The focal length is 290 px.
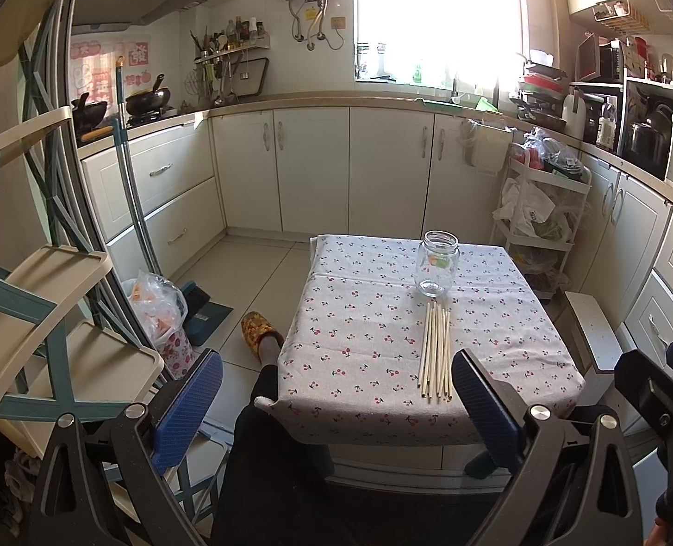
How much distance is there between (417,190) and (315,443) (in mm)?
1147

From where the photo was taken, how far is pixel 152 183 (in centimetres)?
98.4

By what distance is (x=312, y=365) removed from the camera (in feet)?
1.354

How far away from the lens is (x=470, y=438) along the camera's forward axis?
13.58 inches

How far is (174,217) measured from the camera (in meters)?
1.170

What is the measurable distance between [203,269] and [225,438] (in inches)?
36.87

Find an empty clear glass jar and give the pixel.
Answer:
(438, 261)

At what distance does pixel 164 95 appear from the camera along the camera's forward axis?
1048mm

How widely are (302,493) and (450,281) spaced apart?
1.518 feet

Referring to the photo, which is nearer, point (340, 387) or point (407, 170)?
point (340, 387)

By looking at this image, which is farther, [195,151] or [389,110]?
[195,151]

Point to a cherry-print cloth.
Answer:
(361, 341)

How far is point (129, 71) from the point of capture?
1002 millimetres

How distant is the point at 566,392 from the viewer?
323 millimetres

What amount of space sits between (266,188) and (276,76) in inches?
32.50

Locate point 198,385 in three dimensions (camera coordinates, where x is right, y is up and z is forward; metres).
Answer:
(-0.049, -0.040, 0.088)

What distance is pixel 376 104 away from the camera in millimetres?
1064

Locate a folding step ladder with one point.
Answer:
(37,295)

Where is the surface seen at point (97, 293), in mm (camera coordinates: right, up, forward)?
(-338, -30, 299)
